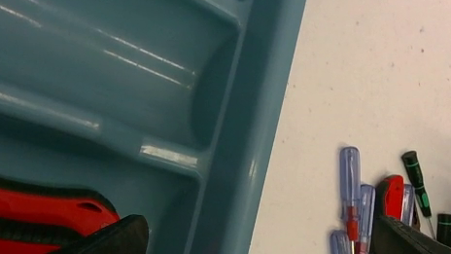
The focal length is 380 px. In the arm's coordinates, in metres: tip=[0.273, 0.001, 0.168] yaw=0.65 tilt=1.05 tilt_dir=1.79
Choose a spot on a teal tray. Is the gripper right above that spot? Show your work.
Teal tray: at (253, 89)
Going straight down, the gripper lands at: (139, 208)
Error right in the image ~ 0.055 m
Error up in the image ~ 0.081 m
Image right, in the arm's axes = (cos(yaw), sin(yaw)) = (cos(0.65), sin(0.65)) = (0.796, 0.605)
Image up, in the arm's axes = (-sin(yaw), cos(yaw)) = (-0.605, 0.796)
Move = error right * image right + error up * image up = 0.055 * (0.796, 0.605) + 0.081 * (-0.605, 0.796) = (-0.005, 0.098) m
Target = tip + move = (0.273, 0.001) + (-0.005, 0.098) = (0.268, 0.099) m
Distance to move = sqrt((-0.005)**2 + 0.098**2) = 0.098 m
Lined up (within 0.02 m)? 0.098 >= 0.02, so no
